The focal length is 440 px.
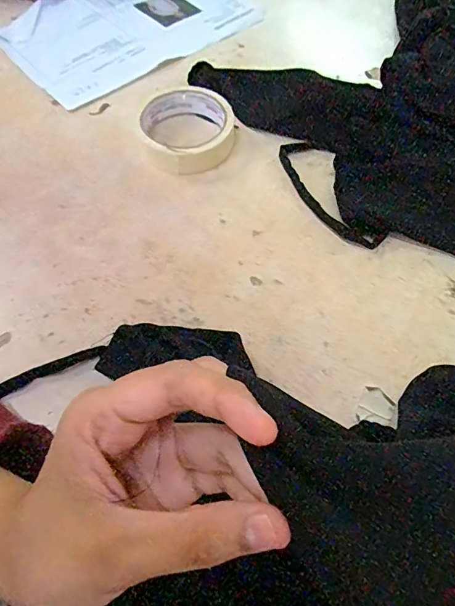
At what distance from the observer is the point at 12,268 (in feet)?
1.19

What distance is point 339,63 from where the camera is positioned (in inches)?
19.78

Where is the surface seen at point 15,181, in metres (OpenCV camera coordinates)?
(-0.198, -0.113, 0.414)

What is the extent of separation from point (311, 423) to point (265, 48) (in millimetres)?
435

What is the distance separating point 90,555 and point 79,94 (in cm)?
45.4

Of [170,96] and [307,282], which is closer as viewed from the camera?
[307,282]

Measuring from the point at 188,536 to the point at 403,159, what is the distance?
1.234 feet

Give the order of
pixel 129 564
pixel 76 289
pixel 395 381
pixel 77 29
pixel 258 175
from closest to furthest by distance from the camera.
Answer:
pixel 129 564, pixel 395 381, pixel 76 289, pixel 258 175, pixel 77 29

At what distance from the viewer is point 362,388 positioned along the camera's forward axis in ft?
1.03

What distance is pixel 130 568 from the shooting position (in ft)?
0.46

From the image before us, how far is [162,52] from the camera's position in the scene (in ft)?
1.65

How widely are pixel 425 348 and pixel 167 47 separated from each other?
0.43 m

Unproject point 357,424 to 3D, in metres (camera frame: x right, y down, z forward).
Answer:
(0.089, 0.083, 0.304)

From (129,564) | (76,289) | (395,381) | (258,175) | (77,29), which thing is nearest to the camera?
(129,564)

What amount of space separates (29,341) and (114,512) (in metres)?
0.21

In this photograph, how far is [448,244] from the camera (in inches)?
14.99

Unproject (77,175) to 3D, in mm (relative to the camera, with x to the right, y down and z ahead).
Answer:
(-141, -121, 419)

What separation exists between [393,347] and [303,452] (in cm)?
10.6

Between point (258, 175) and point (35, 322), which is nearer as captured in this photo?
point (35, 322)

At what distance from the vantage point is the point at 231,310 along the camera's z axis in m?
0.35

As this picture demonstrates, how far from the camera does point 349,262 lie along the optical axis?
0.38 m

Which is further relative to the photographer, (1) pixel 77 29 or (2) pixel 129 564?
(1) pixel 77 29

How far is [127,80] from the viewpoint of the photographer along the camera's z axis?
0.48 metres
